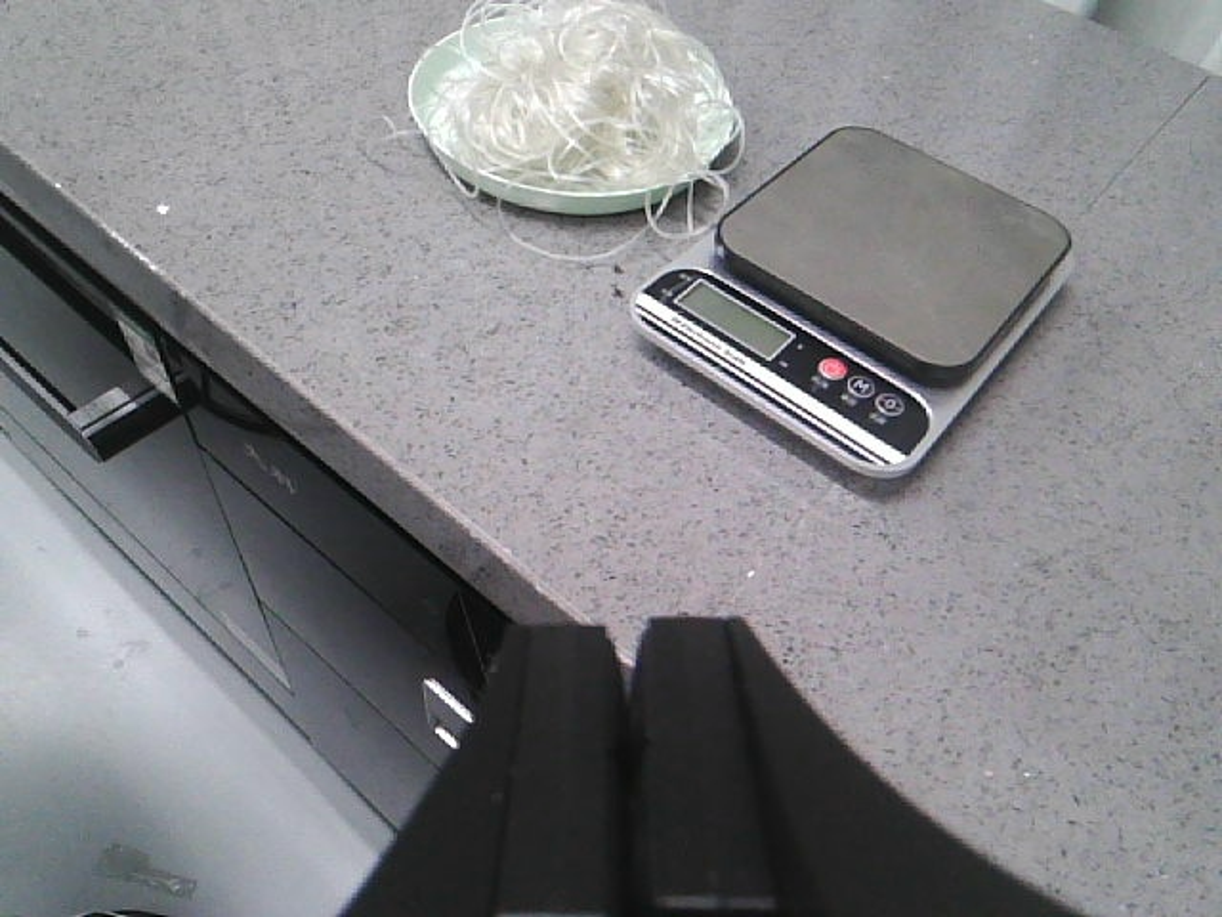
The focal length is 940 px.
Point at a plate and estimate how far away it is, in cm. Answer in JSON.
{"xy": [443, 62], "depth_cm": 55.7}
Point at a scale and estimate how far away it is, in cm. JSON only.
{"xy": [854, 300], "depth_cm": 42.4}
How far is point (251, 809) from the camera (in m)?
1.133
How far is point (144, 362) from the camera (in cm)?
63.1
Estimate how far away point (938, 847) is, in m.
0.070
